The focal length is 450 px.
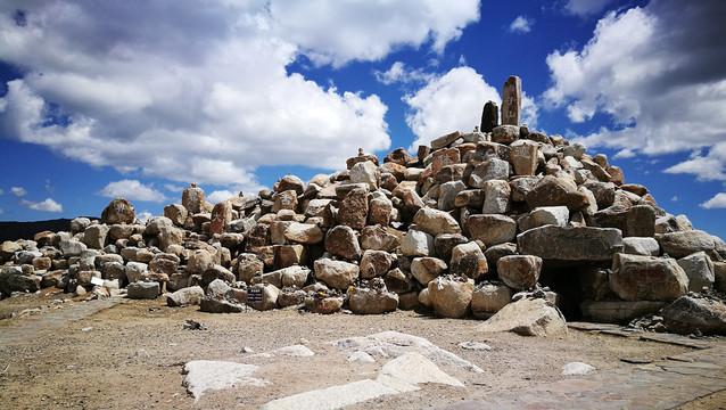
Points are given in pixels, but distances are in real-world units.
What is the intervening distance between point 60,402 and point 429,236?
22.8 feet

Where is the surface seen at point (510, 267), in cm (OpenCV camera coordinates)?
(246, 103, 748)

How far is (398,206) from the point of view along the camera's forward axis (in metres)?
11.4

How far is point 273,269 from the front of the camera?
10641 mm

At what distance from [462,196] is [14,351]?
8.03m

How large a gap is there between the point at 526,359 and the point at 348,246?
5388 mm

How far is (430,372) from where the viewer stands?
383cm

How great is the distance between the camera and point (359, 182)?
39.8 ft

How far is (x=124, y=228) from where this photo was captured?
44.3 ft

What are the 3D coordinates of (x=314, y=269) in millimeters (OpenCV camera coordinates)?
(-1049, 1395, 9734)

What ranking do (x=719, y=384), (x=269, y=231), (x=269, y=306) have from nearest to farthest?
(x=719, y=384) < (x=269, y=306) < (x=269, y=231)

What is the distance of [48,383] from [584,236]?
7434 millimetres

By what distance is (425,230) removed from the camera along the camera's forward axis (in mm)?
9453

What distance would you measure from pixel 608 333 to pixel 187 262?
31.6 feet

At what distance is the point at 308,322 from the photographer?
753cm

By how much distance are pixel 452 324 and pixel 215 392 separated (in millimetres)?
4517

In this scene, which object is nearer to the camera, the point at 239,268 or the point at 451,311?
the point at 451,311

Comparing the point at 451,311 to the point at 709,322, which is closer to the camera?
the point at 709,322

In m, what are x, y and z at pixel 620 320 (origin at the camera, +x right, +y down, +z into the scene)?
(4.03, 1.81, 7.02)

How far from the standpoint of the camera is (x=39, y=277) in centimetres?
1255

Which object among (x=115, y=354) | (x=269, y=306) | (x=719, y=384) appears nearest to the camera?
(x=719, y=384)

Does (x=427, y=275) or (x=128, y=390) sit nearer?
(x=128, y=390)

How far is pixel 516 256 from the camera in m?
7.48
